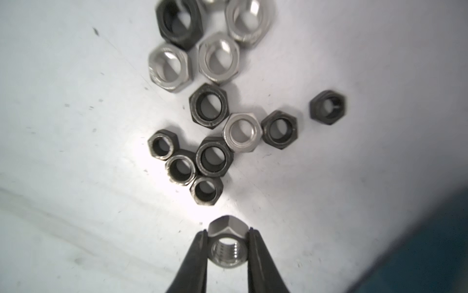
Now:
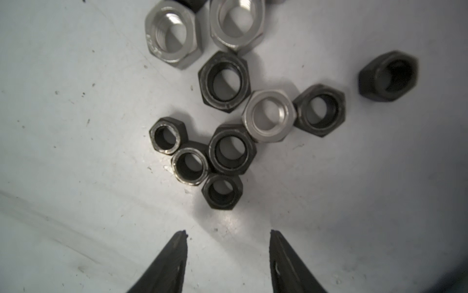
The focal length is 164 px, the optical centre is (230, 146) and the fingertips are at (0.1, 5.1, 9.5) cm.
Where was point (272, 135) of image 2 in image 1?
[244, 147]
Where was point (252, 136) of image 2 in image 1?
[230, 147]
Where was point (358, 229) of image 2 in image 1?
[312, 221]
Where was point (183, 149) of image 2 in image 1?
[175, 156]
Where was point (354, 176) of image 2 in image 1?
[308, 180]
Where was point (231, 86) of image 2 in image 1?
[215, 107]
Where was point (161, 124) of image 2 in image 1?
[158, 136]
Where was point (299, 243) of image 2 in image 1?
[268, 234]
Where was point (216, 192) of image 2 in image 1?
[201, 191]
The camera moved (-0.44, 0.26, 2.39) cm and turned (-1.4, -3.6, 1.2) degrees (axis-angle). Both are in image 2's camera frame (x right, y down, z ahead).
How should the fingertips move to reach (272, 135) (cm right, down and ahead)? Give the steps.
Match in image 1: (244, 147)
Lens distortion: small
With the camera's turn undone = (244, 147) rotated by (1.4, 3.6, -1.2) degrees = (254, 143)
Parallax in x = 254 − 272 = -18 px
Pixels from centre = 254 − 230 = 24 px
Depth = (focal length × move right − pixels from centre × move ahead) ÷ parallax = (164 × (-0.44) − 24 × 2.39) ÷ (-18) = (-72.16 − 57.36) ÷ (-18) = -129.52 ÷ (-18) = 7.2 cm
Right of the camera = (x − centre x) × depth ÷ focal length = (272 − 230) × 7.2 ÷ 164 = 1.8 cm
Down from the camera = (y − centre y) × depth ÷ focal length = (135 − 146) × 7.2 ÷ 164 = -0.5 cm
From the fingertips = (right, down, depth) − fingertips = (1.8, -0.5, 7.2) − (0.1, 5.1, 9.5) = (1.7, -5.6, -2.3) cm
Between the fingers? no
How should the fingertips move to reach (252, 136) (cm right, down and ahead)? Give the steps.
Match in image 1: (230, 147)
Lens distortion: small
With the camera's turn undone = (230, 147) rotated by (1.4, 3.6, -1.2) degrees = (240, 143)
Parallax in x = 240 − 252 = -12 px
Pixels from centre = 240 − 230 = 10 px
Depth = (focal length × move right − pixels from centre × move ahead) ÷ parallax = (164 × (-0.44) − 10 × 2.39) ÷ (-12) = (-72.16 − 23.9) ÷ (-12) = -96.06 ÷ (-12) = 8.0 cm
Right of the camera = (x − centre x) × depth ÷ focal length = (252 − 230) × 8.0 ÷ 164 = 1.1 cm
Down from the camera = (y − centre y) × depth ÷ focal length = (136 − 146) × 8.0 ÷ 164 = -0.5 cm
From the fingertips = (right, down, depth) − fingertips = (1.1, -0.5, 8.0) − (0.1, 5.1, 9.5) = (1.0, -5.6, -1.5) cm
Between the fingers? no
